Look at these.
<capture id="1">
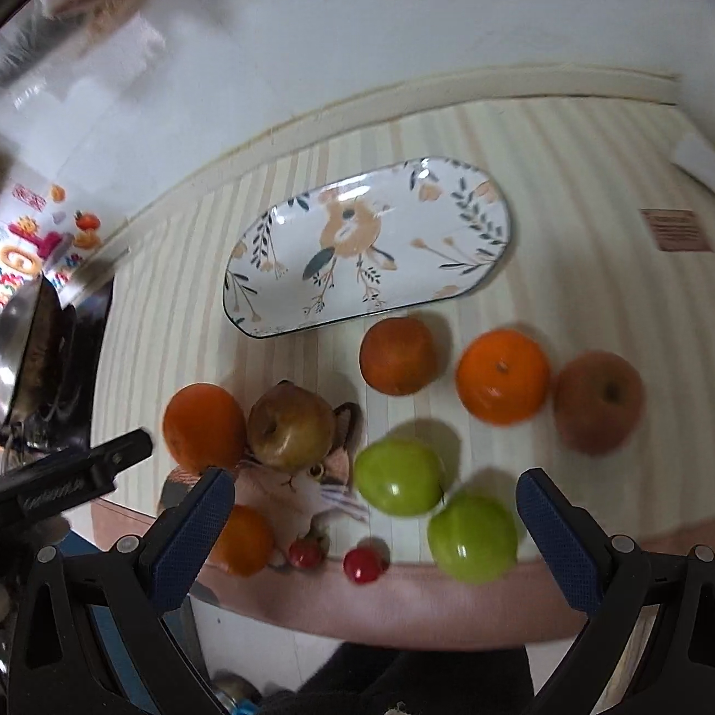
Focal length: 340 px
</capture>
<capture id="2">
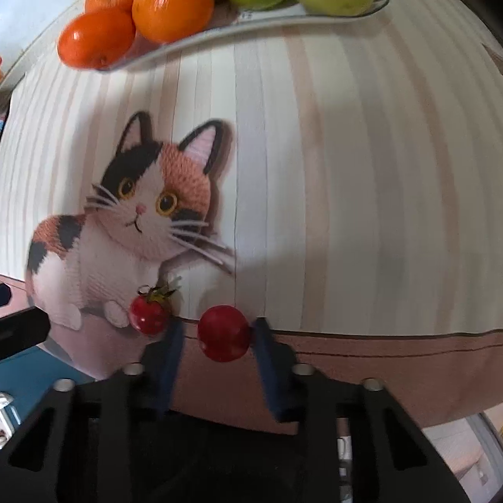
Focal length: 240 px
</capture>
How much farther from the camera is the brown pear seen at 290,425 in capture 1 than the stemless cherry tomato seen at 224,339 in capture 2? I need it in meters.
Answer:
0.107 metres
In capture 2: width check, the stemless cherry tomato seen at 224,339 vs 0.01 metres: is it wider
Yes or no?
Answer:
yes
